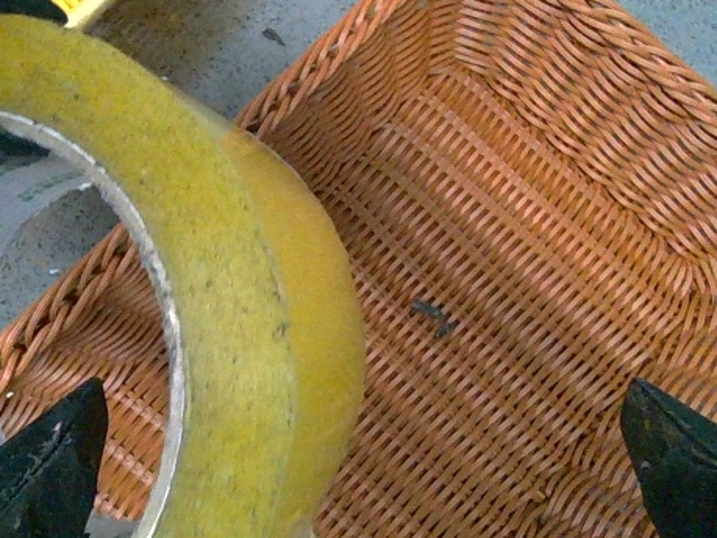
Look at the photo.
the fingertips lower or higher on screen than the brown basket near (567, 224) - lower
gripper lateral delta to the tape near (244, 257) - left 0.6 inches
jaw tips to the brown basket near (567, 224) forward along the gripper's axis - 7.6 inches
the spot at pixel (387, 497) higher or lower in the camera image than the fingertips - lower
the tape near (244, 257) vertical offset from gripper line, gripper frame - up 1.1 inches
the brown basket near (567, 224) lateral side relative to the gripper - right
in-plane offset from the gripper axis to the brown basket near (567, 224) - right 4.7 inches, down 2.7 inches
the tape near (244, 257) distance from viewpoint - 3.3 inches
